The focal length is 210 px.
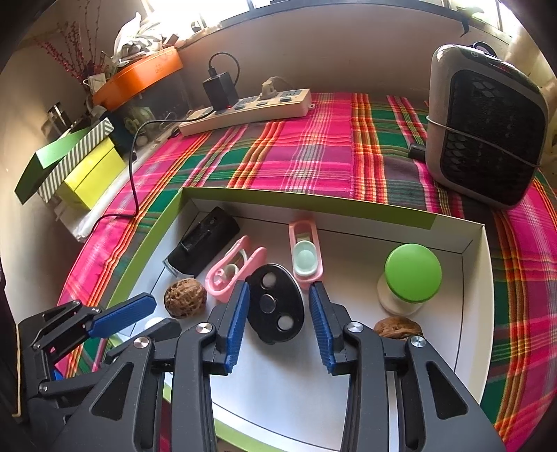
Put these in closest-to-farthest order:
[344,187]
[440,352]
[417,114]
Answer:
[440,352] → [344,187] → [417,114]

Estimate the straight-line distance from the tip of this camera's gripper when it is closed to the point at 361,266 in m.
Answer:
0.057

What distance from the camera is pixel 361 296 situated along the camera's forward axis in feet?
0.398

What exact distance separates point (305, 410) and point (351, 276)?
89 mm

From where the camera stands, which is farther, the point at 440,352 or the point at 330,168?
the point at 330,168

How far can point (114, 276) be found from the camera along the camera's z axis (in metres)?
0.191

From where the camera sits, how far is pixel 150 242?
0.515ft

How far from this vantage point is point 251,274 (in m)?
0.129

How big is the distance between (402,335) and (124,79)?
23.24 inches

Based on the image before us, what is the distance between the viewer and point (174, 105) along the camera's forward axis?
0.459 metres

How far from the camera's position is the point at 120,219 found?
0.254m

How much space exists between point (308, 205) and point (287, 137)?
15.4 cm

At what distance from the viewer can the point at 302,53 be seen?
330 mm

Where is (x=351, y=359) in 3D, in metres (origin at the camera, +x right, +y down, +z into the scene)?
(0.027, 0.046, 0.065)

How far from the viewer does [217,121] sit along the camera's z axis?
331mm

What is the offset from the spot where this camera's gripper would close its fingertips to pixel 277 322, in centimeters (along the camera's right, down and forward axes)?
(-0.1, 1.3, -1.9)

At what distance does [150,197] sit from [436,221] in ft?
1.043

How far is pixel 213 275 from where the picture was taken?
5.44 inches

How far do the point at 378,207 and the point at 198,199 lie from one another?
0.150 meters

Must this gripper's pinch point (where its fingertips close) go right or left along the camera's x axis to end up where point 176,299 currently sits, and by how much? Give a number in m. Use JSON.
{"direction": "left", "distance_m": 0.065}

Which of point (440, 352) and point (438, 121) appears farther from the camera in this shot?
point (438, 121)

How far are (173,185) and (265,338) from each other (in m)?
0.235

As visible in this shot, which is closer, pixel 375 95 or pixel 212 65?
pixel 375 95

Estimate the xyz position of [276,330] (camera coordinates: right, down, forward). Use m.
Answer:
(0.000, 0.053, 0.109)

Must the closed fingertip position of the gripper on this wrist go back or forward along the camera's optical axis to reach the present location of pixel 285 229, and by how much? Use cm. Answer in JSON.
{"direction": "forward", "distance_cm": 3.5}

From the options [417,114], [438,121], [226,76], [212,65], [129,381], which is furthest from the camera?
[212,65]

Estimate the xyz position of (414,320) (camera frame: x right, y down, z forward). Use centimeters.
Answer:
(8.3, 5.3, 10.2)
